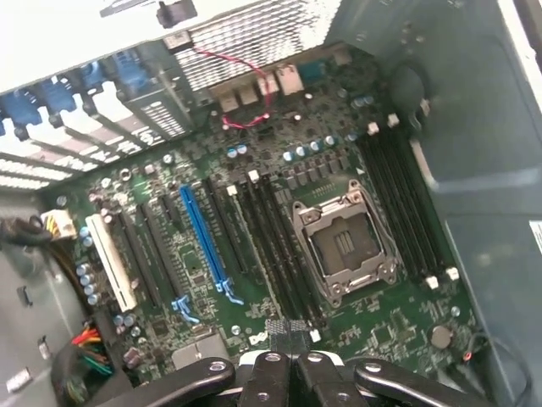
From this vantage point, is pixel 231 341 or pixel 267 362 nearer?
pixel 267 362

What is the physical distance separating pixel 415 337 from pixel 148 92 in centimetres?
30.4

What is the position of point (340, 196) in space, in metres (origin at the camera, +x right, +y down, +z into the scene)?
(0.064, -0.010, 0.307)

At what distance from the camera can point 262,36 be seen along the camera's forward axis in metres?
0.22

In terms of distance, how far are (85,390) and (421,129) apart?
0.34 m

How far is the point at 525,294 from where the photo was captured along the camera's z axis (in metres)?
0.24

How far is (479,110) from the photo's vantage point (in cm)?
22.0

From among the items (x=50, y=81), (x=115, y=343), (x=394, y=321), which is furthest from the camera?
(x=394, y=321)

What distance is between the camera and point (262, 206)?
11.85 inches

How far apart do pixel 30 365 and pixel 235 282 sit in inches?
6.16

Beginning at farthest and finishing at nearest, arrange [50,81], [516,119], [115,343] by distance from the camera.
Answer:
[115,343]
[516,119]
[50,81]

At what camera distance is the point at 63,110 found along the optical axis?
7.40 inches

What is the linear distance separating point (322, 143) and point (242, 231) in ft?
0.36

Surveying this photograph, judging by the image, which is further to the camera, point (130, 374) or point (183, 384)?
point (130, 374)

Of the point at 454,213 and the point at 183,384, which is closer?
the point at 183,384

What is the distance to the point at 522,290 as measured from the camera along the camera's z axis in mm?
242

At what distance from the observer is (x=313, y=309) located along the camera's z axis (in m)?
0.30

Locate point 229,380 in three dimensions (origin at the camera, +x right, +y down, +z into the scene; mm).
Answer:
(-12, 50, 96)

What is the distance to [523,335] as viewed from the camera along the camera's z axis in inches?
10.25

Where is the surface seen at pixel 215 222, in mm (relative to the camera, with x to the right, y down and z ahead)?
(-49, 14, 302)

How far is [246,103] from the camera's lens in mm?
290

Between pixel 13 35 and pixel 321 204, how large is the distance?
0.24 meters

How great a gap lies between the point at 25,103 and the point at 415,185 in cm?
30.1
